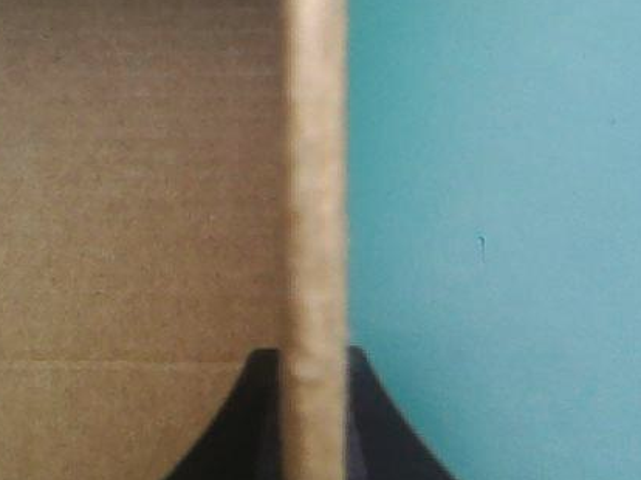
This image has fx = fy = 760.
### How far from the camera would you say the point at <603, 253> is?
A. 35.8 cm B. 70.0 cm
A.

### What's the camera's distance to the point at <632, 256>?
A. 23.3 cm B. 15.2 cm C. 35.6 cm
C.

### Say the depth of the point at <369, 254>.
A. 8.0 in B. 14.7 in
B.

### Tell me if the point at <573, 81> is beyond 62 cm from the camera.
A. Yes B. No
B.

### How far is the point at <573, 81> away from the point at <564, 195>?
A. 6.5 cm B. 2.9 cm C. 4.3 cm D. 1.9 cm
A.

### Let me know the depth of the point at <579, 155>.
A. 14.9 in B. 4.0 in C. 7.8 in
A.

